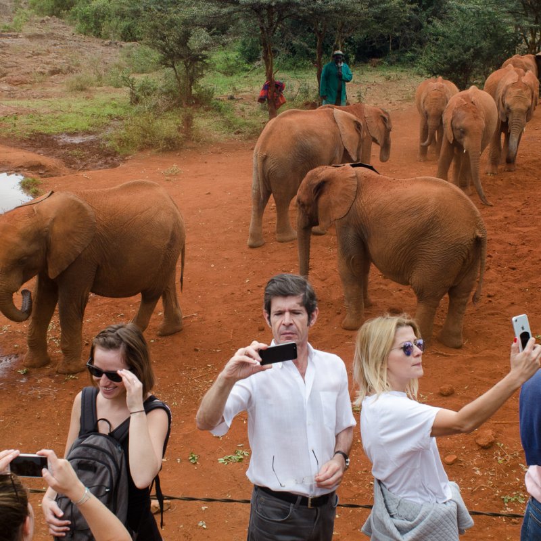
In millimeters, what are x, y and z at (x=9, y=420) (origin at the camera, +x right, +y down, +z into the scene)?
(-2354, 1349, 6125)

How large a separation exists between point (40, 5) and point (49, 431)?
37053 millimetres

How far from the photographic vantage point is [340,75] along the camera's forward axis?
1430 cm

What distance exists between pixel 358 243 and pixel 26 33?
1123 inches

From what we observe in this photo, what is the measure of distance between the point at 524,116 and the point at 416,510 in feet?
37.2

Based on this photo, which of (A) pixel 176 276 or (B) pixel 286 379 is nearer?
(B) pixel 286 379

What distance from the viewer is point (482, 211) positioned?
10.6 meters

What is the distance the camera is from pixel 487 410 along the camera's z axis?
2.64m

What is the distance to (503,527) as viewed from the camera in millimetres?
4469

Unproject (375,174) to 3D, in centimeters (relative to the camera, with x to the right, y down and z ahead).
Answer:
(114, -104, 736)

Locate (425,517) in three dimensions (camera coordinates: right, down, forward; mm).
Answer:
(633, 1008, 2773)

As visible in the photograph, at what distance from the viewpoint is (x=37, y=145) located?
669 inches

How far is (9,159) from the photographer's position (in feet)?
49.8

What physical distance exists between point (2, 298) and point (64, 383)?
1.09 metres

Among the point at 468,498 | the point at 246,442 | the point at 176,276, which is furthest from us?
the point at 176,276

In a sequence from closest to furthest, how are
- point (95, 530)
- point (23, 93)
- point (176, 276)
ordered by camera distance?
point (95, 530)
point (176, 276)
point (23, 93)

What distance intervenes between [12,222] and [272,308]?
12.8ft

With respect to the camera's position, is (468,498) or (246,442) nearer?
(468,498)

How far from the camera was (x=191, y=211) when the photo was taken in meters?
11.8

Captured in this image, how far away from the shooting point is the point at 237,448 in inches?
216

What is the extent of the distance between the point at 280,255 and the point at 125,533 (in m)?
7.33

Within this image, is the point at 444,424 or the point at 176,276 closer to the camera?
the point at 444,424

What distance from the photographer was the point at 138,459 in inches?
110
